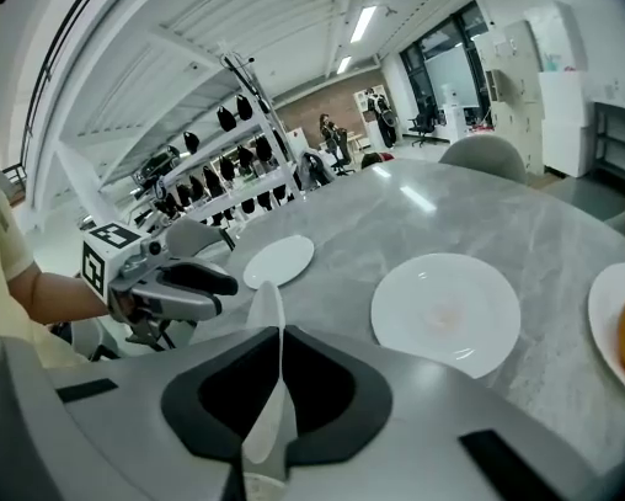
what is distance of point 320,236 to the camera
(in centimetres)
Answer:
39.5 centimetres.
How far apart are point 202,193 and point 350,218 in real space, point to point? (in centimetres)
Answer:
197.1 centimetres.
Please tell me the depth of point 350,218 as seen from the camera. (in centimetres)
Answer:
41.0 centimetres.
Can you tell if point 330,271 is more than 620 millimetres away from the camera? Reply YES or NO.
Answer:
NO.
